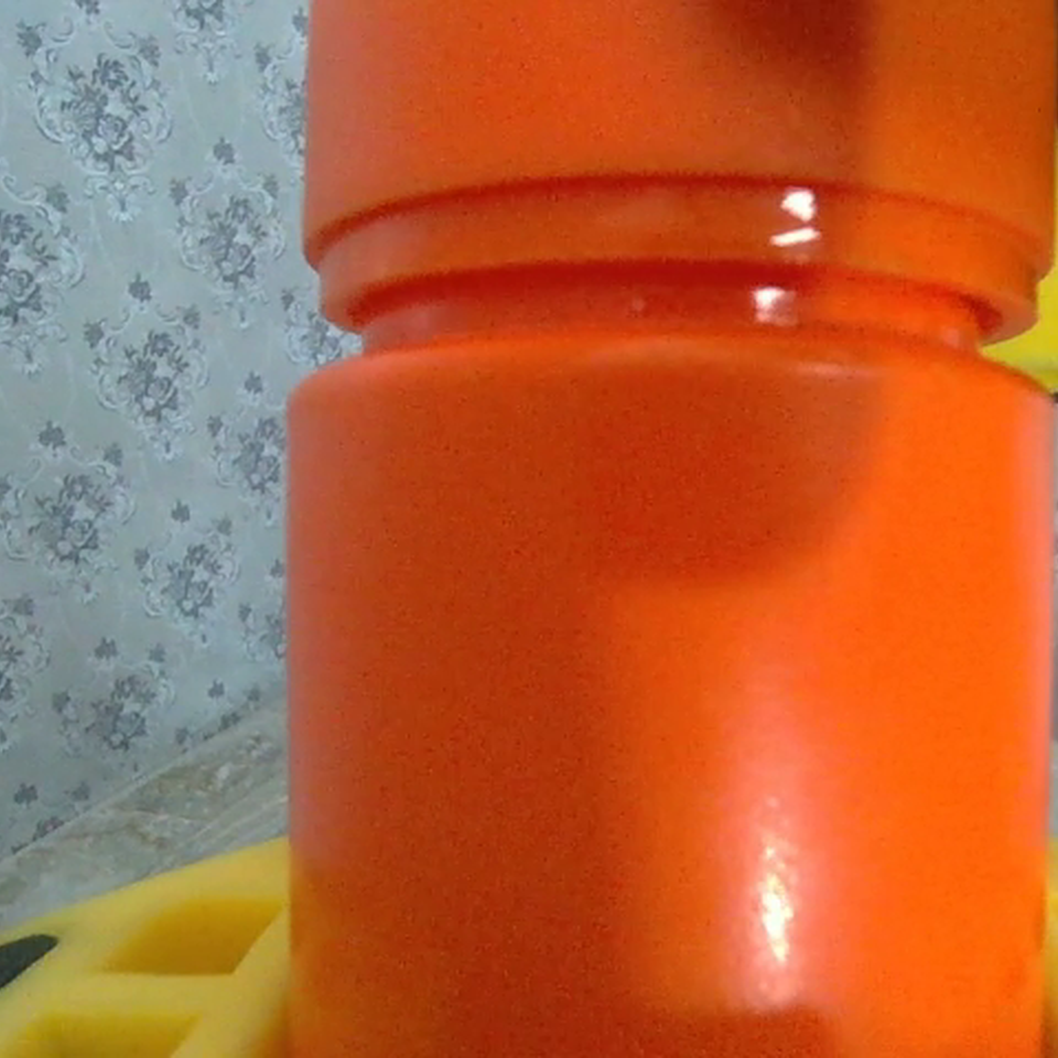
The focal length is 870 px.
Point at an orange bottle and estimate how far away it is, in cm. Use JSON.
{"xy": [666, 662], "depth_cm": 4.8}
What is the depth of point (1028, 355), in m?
0.10
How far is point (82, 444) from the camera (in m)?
0.45
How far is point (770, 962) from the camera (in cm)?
4.9
